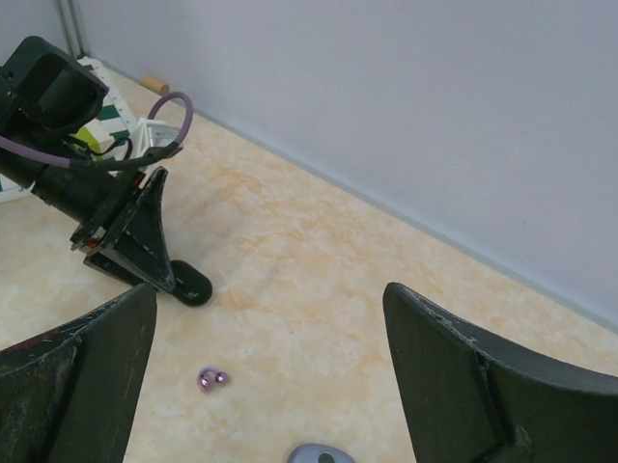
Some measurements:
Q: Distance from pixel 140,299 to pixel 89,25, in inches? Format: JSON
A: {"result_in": 33.1}
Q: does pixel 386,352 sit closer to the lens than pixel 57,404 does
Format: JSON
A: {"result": false}
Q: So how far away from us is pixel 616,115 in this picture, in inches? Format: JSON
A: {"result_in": 17.0}
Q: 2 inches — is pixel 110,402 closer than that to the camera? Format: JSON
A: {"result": false}
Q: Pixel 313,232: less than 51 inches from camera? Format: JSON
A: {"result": true}
